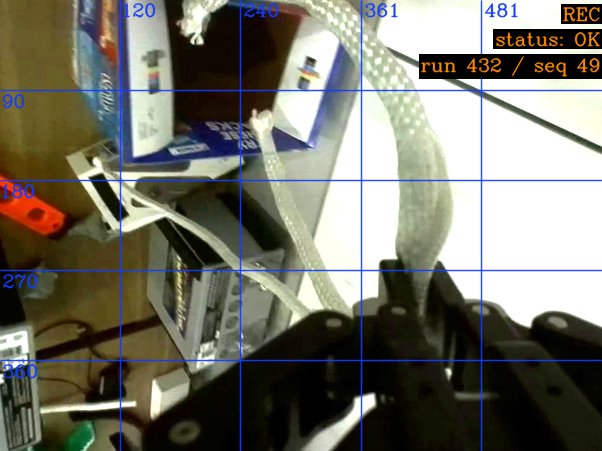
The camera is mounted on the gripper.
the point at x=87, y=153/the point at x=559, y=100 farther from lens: point at x=87, y=153
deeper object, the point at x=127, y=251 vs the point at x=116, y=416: point at x=116, y=416
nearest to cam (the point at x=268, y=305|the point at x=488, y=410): point at x=488, y=410
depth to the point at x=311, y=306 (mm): 759
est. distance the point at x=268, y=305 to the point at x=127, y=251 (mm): 267
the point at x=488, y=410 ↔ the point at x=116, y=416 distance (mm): 1124
